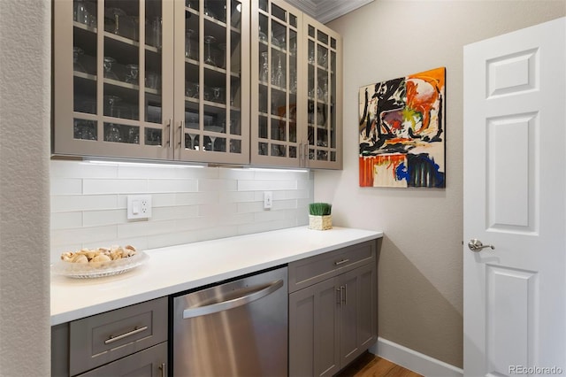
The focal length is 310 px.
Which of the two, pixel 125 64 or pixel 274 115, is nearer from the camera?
pixel 125 64

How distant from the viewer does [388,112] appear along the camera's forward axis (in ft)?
7.13

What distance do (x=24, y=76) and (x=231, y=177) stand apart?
1761mm

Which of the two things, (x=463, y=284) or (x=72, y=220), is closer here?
(x=72, y=220)

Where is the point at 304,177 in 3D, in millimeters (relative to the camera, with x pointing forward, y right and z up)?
(2621, 184, 94)

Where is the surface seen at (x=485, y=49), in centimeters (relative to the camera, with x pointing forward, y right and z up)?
(172, 112, 77)

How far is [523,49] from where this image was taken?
159 cm

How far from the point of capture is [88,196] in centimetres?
149

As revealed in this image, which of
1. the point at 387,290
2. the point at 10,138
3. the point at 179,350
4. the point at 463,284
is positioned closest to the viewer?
the point at 10,138

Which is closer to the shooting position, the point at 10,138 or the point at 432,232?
the point at 10,138

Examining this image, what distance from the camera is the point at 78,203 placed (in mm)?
1463

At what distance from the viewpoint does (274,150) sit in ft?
6.34

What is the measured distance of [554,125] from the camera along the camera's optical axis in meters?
1.51

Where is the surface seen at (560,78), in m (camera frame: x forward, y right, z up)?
(1.49, 1.34, 0.53)

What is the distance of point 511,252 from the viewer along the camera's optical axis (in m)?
1.63

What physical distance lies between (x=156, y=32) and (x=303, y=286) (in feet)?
4.74

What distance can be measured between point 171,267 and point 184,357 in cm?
37

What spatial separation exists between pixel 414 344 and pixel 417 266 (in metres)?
0.53

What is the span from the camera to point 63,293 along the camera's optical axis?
3.42ft

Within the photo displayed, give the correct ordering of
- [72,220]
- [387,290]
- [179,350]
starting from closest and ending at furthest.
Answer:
[179,350] → [72,220] → [387,290]

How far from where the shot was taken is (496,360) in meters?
1.70

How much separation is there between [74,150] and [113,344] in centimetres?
73

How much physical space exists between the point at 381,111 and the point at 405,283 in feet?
4.03
